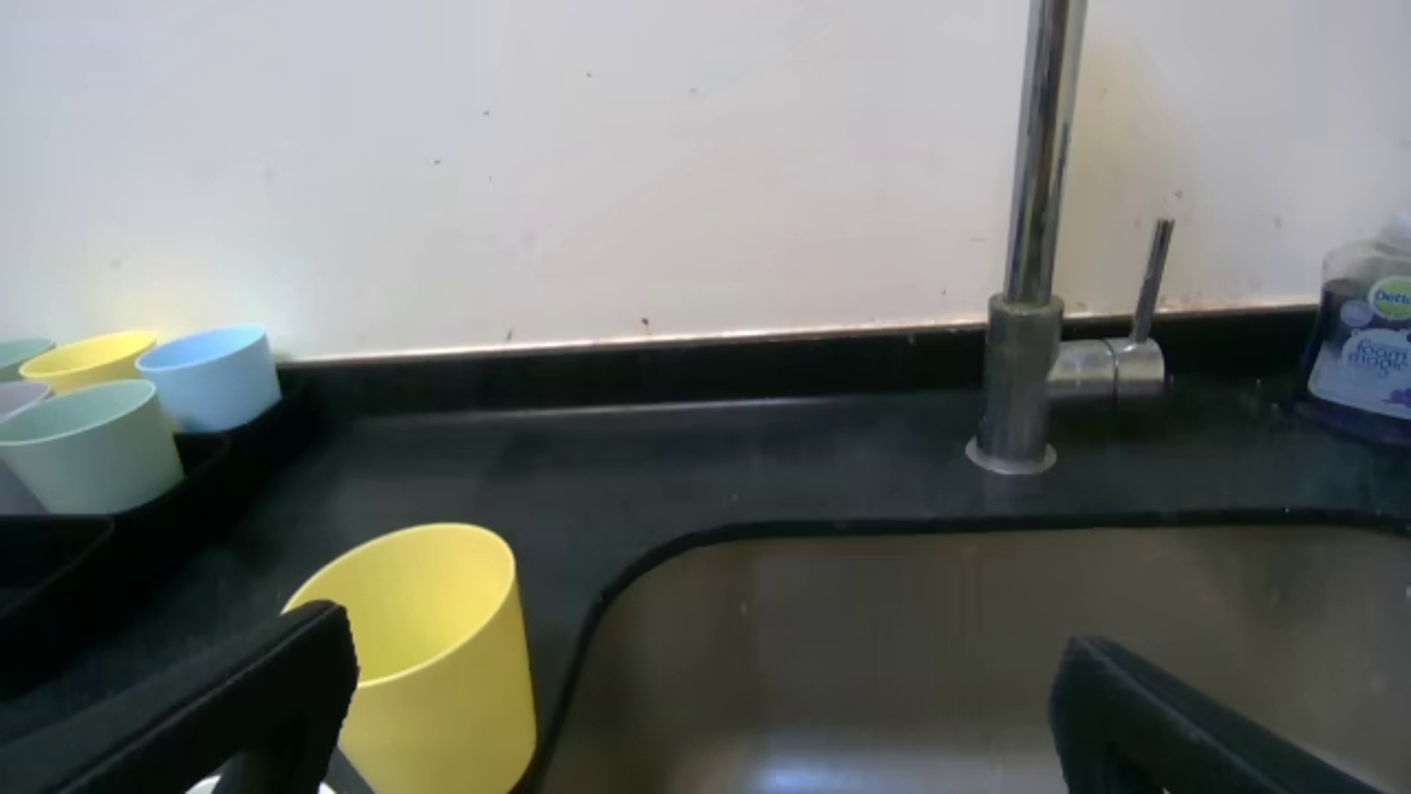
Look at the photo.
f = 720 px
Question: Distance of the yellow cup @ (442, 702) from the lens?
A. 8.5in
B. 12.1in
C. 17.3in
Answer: A

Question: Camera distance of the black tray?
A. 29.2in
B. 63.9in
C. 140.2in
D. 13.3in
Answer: D

